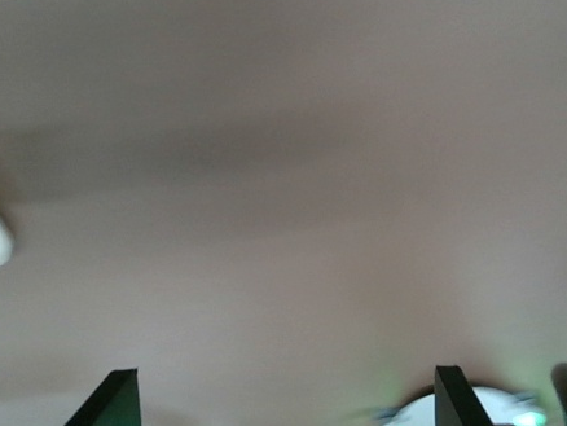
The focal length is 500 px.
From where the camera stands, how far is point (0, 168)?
1.398ft

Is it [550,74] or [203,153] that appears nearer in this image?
[550,74]

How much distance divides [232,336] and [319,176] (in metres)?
0.216

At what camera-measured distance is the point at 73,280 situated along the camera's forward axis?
19.56 inches

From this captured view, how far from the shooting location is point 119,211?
443 millimetres

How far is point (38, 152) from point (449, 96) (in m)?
0.326

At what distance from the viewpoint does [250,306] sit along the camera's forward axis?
0.502 metres

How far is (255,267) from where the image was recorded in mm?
470

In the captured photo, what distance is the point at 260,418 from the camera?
0.619 metres

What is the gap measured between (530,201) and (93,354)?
0.470 meters

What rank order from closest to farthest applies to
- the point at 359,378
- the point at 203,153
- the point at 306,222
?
the point at 203,153 → the point at 306,222 → the point at 359,378

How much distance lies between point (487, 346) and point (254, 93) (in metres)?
0.359

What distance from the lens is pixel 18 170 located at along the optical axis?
42.6cm

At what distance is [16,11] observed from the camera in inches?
13.65

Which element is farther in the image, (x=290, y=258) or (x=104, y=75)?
(x=290, y=258)

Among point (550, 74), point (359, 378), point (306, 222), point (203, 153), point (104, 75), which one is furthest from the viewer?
point (359, 378)

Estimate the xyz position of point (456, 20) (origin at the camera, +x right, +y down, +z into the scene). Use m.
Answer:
(0.117, -0.130, 0.325)

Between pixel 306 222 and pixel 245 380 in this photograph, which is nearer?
pixel 306 222

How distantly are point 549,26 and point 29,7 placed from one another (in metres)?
0.353

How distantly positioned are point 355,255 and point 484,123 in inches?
6.39

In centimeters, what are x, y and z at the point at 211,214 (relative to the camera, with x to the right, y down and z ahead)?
(-6.1, 0.1, 43.8)

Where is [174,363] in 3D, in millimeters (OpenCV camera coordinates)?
(-119, 164, 564)

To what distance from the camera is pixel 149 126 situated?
15.40 inches
